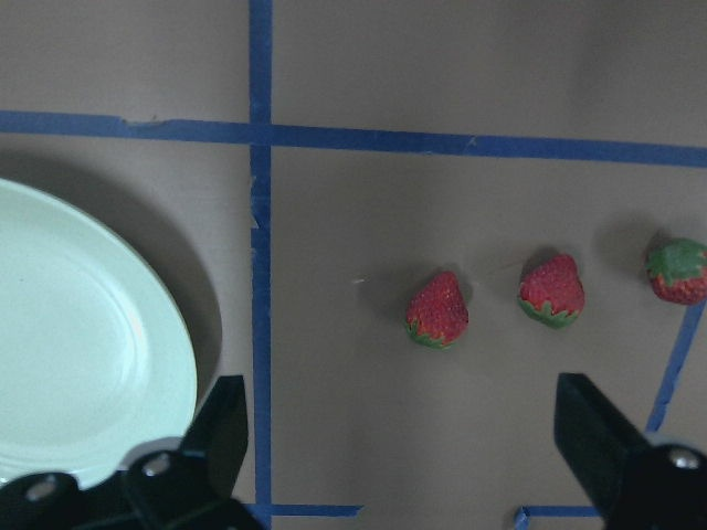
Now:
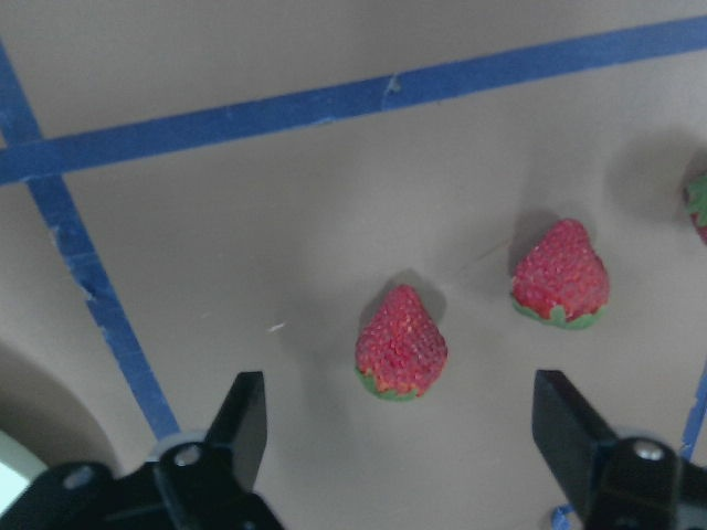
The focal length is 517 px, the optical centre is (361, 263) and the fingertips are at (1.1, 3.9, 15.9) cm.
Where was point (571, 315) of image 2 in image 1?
[555, 310]
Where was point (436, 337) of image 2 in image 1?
[463, 308]
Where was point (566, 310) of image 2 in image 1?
[552, 306]
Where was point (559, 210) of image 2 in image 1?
[560, 248]
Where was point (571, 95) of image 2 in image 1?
[579, 174]
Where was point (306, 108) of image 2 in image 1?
[419, 143]
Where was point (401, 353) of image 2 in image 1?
[439, 308]
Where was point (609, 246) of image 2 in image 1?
[589, 280]
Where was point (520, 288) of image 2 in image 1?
[525, 289]
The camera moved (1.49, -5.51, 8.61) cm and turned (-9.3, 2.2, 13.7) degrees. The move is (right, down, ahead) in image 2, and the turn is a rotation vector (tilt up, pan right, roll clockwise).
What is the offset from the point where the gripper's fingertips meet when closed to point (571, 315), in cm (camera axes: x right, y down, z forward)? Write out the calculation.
Match in image 1: (555, 310)
Lens distortion: small
With the camera's turn undone = (555, 310) rotated by (9.3, -2.2, -13.7) degrees = (529, 182)
Parallax in y = 182 − 315 = -133 px
Pixels from centre = 182 − 263 = -81 px
Depth = (focal length × move down − pixels from centre × move ahead) / parallax = (517 × (-5.51) − (-81) × 8.61) / (-133) = (-2848.67 − (-697.41)) / (-133) = -2151.26 / (-133) = 16.2 cm
Right of the camera = (x − centre x) × depth / focal length = (571 − 361) × 16.2 / 517 = 6.6 cm
Down from the camera = (y − centre y) × depth / focal length = (315 − 263) × 16.2 / 517 = 1.6 cm
Offset = (right, down, depth) − fingertips = (6.6, 1.6, 16.2) − (1.1, 3.9, 15.9) = (5.5, -2.3, 0.3) cm
Would the fingertips close on that exact spot? no
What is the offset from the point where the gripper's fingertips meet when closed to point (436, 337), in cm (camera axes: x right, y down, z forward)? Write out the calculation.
Match in image 1: (463, 308)
Lens distortion: small
With the camera's turn undone = (463, 308) rotated by (9.3, -2.2, -13.7) degrees = (441, 202)
Parallax in y = 202 − 337 = -135 px
Pixels from centre = 202 − 263 = -61 px
Depth = (focal length × move down − pixels from centre × move ahead) / parallax = (517 × (-5.51) − (-61) × 8.61) / (-135) = (-2848.67 − (-525.21)) / (-135) = -2323.46 / (-135) = 17.2 cm
Right of the camera = (x − centre x) × depth / focal length = (436 − 361) × 17.2 / 517 = 2.5 cm
Down from the camera = (y − centre y) × depth / focal length = (337 − 263) × 17.2 / 517 = 2.5 cm
Offset = (right, down, depth) − fingertips = (2.5, 2.5, 17.2) − (1.1, 3.9, 15.9) = (1.4, -1.4, 1.3) cm
Would the fingertips close on that exact spot? no
